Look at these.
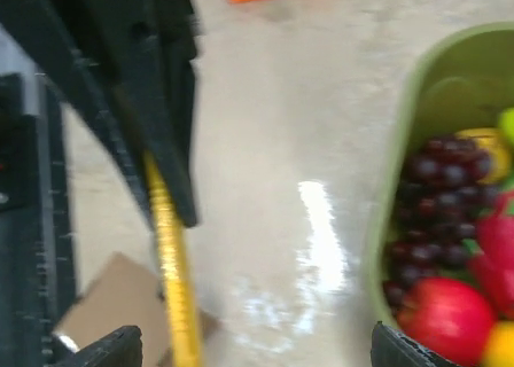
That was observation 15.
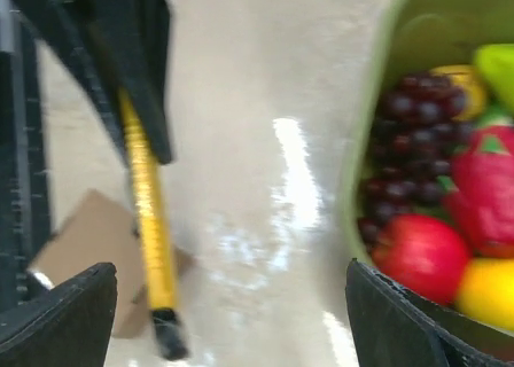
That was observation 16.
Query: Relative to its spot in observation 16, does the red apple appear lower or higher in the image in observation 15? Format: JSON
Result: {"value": "lower"}
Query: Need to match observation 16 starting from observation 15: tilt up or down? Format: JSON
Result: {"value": "down"}
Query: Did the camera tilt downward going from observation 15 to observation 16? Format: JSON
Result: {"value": "yes"}
